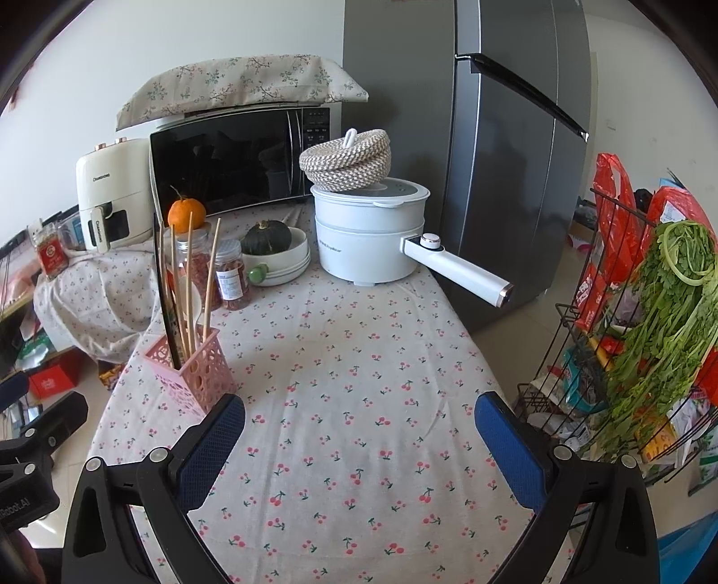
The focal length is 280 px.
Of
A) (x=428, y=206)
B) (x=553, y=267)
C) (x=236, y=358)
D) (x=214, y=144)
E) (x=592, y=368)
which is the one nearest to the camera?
(x=592, y=368)

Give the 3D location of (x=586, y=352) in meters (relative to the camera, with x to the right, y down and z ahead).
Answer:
(0.297, 0.048, 0.273)

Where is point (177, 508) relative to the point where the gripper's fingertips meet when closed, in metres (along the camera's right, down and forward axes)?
(-0.046, 0.011, -0.085)

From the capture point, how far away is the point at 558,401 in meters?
0.337

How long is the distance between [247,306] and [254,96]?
473 millimetres

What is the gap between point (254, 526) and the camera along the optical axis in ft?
0.649

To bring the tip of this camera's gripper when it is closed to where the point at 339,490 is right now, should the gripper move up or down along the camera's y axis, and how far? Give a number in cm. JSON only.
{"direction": "down", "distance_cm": 14.0}

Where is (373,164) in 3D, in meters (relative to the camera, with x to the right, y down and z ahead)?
(0.021, -0.256, 0.418)

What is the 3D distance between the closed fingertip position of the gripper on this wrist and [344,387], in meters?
0.231

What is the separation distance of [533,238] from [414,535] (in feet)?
2.990

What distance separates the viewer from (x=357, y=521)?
0.696ft

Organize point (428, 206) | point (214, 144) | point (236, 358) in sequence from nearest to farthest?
1. point (236, 358)
2. point (214, 144)
3. point (428, 206)

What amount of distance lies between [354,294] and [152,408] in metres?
0.403

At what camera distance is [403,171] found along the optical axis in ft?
2.177

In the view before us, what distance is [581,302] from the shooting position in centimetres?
29.8

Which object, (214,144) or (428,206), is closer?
(214,144)

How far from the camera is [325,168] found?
40.3cm

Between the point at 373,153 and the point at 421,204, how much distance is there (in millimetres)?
132

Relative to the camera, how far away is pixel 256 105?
466 millimetres

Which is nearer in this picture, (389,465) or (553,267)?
(389,465)

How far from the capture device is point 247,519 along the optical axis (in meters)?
0.203

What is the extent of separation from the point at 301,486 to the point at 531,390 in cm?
41.9

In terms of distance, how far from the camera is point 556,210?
0.774 m

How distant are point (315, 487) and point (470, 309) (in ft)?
2.252

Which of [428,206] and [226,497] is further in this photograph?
[428,206]

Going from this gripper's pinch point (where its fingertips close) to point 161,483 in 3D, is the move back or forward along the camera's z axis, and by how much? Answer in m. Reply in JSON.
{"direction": "back", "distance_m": 0.079}

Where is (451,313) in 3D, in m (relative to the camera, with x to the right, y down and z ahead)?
(0.163, -0.005, 0.483)
